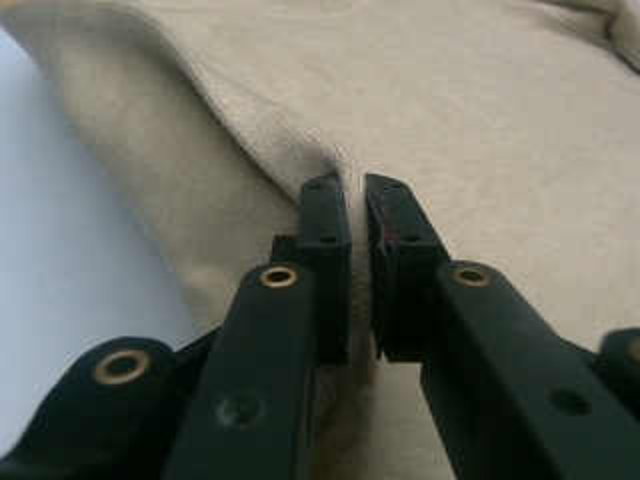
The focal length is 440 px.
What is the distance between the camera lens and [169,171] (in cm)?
14.3

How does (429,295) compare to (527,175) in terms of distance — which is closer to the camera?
(429,295)

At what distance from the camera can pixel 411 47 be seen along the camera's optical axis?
0.357m

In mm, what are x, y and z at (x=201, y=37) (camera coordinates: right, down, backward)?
(-90, -154, -330)

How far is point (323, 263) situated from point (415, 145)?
7.99 inches

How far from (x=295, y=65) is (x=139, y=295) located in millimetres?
203

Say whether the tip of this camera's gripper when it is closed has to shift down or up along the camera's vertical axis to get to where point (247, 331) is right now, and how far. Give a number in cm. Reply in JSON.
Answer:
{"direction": "down", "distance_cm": 1.8}

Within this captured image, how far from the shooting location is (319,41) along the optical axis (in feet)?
1.133

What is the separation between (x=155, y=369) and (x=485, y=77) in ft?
1.151

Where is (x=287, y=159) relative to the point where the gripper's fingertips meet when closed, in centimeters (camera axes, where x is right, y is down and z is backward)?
(-1.7, -2.1, -2.8)

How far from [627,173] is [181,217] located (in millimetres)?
285

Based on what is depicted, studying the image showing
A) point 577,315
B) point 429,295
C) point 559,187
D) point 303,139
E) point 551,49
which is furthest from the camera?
point 551,49

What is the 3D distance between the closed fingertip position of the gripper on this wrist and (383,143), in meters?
0.171

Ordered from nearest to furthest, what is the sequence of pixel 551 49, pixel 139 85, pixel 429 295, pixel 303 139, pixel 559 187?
pixel 429 295 < pixel 303 139 < pixel 139 85 < pixel 559 187 < pixel 551 49

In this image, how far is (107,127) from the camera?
0.154 m

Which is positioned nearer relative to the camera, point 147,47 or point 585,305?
point 147,47

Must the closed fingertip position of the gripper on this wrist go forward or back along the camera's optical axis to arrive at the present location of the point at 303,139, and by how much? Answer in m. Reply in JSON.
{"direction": "forward", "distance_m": 0.032}

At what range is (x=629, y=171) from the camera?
281 mm

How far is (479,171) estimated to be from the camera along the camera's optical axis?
0.852 feet

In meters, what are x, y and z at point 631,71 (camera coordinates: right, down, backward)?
(0.274, -0.149, -0.374)

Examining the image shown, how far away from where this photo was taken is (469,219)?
0.758 feet

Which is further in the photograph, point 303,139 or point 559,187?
point 559,187

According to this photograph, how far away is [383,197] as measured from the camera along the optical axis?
110mm

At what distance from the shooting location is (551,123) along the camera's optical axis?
306 millimetres

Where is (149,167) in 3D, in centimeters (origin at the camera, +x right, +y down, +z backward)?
(-5.7, -2.4, -14.4)

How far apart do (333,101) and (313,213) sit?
0.680ft

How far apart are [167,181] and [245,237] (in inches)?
1.36
